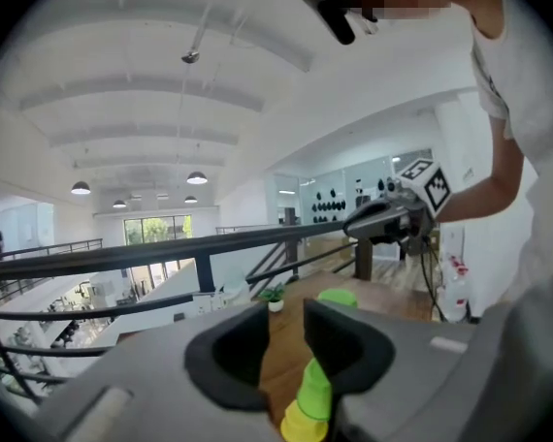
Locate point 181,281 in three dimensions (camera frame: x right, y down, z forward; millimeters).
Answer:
(-1130, 705, 1492)

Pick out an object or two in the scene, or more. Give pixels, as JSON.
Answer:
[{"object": "green cup", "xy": [317, 393]}, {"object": "yellow cup", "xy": [301, 429]}]

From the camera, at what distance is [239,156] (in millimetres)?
3873

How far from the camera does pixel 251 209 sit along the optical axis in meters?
3.866

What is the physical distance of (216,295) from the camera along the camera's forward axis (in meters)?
0.376

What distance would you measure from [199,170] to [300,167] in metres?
3.387

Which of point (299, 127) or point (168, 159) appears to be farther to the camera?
point (168, 159)

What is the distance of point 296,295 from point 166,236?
5757mm

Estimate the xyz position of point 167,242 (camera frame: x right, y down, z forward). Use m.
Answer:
(-0.400, 0.075, 0.466)

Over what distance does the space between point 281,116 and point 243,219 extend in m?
2.784

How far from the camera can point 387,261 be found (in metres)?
2.815

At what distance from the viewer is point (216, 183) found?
216.58 inches

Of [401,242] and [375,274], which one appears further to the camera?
[375,274]

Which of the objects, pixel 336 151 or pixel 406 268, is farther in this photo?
pixel 336 151

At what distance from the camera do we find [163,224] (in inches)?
182.28

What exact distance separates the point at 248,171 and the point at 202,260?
3.280 meters

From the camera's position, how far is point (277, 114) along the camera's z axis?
2.513 m

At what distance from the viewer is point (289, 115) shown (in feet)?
7.429
